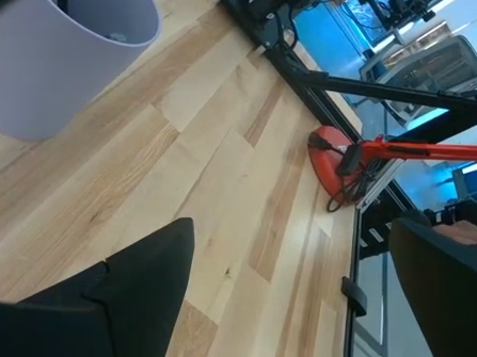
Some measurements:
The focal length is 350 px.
how do i move the hand so it points straight at the lilac cup seen at (58, 48), left/right and up/down
Report lengths in cm.
Answer: left 12.6 cm and up 5.3 cm
Approach-axis distance from fingertips to the lilac cup seen at (58, 48), please. Report lengths in cm.
Answer: about 10.3 cm
